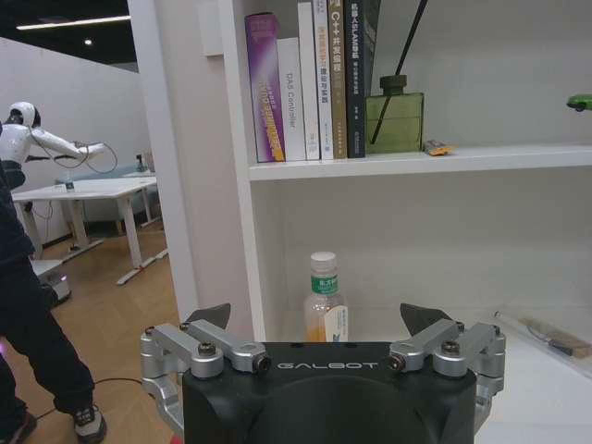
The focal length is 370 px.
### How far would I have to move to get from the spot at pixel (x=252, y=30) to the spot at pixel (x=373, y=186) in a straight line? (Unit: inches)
14.2 in.

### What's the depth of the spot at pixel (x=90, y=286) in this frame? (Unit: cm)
287.8 cm.

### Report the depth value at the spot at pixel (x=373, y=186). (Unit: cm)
72.3 cm.

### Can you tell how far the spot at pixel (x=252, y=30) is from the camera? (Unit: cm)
50.2 cm.

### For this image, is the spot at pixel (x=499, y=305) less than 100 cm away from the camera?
Yes.

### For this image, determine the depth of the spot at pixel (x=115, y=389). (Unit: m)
1.708 m.

